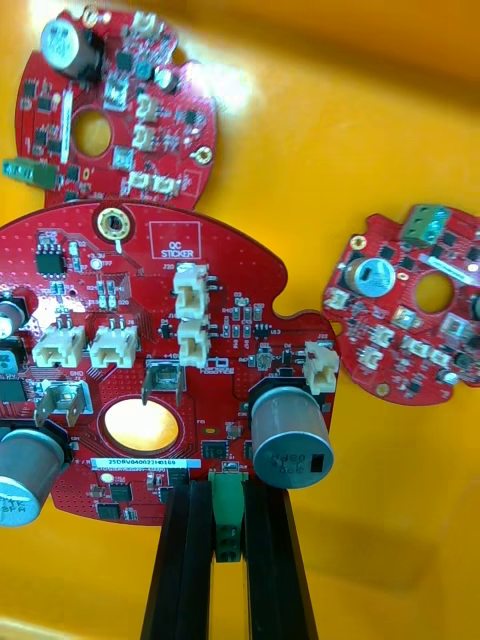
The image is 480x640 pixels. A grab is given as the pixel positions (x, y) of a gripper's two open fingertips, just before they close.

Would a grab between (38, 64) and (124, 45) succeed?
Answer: Yes

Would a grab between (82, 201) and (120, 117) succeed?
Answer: No

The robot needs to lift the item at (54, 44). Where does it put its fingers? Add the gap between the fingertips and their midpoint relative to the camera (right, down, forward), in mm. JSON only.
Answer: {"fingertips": [[61, 104], [101, 2]], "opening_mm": 40, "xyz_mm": [-59, -100, 152]}

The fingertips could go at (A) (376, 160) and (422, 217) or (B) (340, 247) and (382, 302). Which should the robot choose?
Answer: B

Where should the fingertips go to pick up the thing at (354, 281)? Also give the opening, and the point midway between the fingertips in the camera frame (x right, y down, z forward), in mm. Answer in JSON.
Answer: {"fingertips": [[329, 259], [389, 300]], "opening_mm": 33, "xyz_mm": [56, -13, 170]}

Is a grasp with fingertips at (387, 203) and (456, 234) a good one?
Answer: Yes

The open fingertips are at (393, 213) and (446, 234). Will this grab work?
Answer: Yes

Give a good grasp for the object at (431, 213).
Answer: [[388, 207], [451, 244]]

